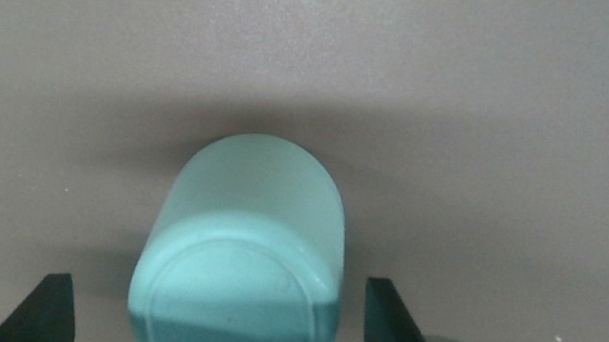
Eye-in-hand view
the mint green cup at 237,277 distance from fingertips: 4 centimeters
